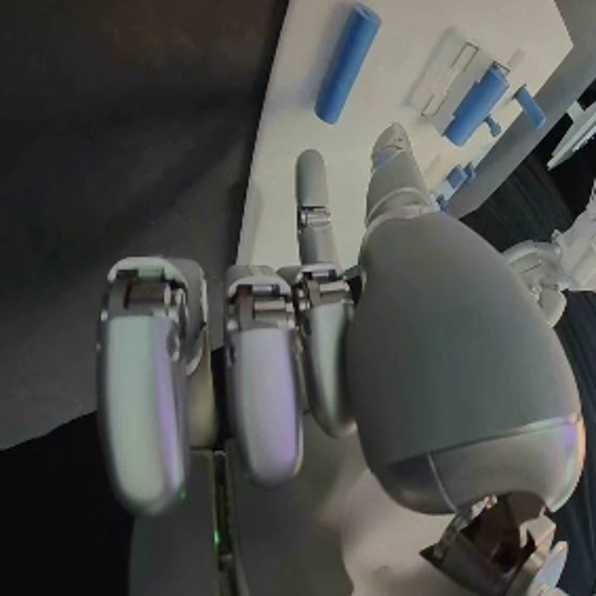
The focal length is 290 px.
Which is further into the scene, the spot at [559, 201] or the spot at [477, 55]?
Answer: spot at [559, 201]
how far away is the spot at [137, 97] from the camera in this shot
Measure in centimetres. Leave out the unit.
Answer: 9.6
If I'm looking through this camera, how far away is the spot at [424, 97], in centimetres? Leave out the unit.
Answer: 15.7
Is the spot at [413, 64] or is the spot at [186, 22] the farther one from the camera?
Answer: spot at [413, 64]
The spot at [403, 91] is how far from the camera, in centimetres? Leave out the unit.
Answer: 15.6
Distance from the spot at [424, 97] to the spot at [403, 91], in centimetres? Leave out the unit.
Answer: 1.6
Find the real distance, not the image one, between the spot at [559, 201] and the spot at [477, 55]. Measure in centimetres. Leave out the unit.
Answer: 259.7
